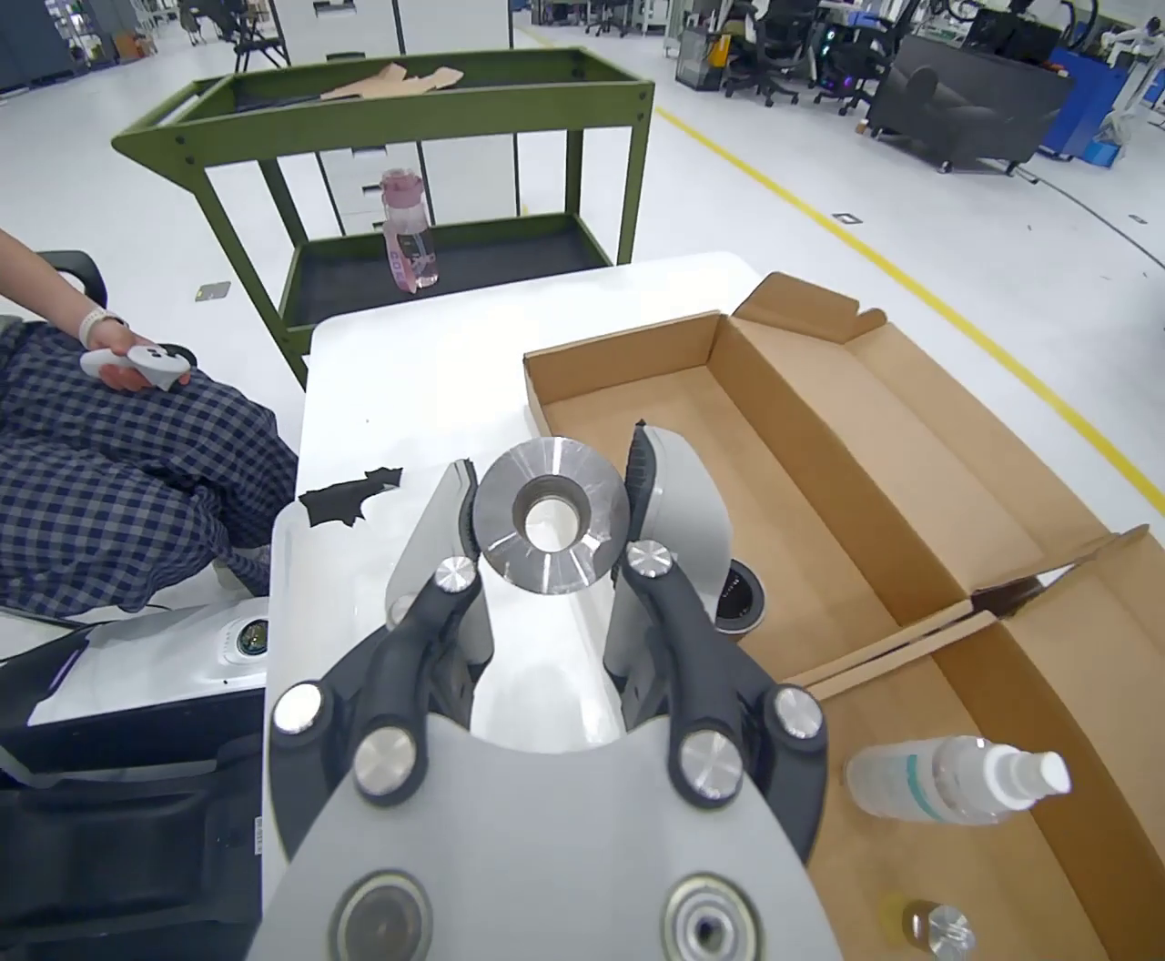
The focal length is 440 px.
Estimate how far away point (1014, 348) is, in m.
1.48
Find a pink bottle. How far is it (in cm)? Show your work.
Pixel: (410, 232)
Edges: (383, 234), (429, 226)
Span in pixels = √((429 − 383)² + (234 − 226)²) = 47 px
True span ≈ 8.9 cm
Distance = focal length × true span ÷ span in pixels = 440 × 8.9 ÷ 47 = 83.3 cm
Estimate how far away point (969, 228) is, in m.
2.05
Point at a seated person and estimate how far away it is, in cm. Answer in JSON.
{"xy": [108, 456], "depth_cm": 54.6}
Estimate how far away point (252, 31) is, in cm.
330.4
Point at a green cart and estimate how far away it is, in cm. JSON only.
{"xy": [413, 118], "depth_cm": 55.8}
